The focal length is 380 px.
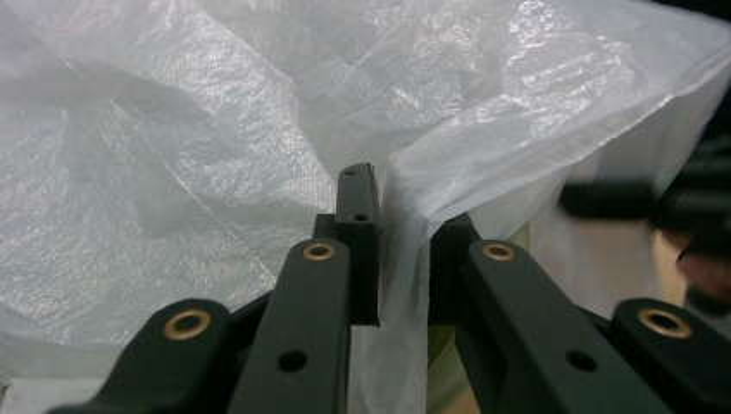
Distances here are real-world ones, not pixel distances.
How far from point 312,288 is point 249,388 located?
2.2 cm

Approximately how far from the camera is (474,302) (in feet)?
0.255

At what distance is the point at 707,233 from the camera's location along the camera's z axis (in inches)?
7.06

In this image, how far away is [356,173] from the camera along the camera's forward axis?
116 millimetres

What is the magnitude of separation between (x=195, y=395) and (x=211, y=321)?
13 millimetres

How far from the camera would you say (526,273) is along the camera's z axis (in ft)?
0.236

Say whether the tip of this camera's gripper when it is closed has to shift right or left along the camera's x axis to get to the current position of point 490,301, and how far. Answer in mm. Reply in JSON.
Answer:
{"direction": "right", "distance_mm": 18}

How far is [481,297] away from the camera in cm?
7.1

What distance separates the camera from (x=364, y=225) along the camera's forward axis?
0.085 meters

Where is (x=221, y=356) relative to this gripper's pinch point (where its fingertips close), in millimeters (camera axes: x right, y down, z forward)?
(-27, 28, -50)

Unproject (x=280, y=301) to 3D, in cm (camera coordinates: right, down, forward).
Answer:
(-1.4, 1.6, 6.3)

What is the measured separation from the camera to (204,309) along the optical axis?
63 millimetres

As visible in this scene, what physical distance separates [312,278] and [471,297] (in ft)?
0.112

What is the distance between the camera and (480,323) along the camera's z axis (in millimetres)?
76

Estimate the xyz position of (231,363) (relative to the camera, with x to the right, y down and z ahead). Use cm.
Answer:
(-2.2, 2.6, 6.2)

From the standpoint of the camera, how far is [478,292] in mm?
72

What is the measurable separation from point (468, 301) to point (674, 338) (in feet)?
0.114

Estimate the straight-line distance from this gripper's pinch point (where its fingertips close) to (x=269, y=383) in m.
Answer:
0.068

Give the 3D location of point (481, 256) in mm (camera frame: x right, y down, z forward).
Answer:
(24, 10, 77)

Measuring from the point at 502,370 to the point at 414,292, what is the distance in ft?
0.095
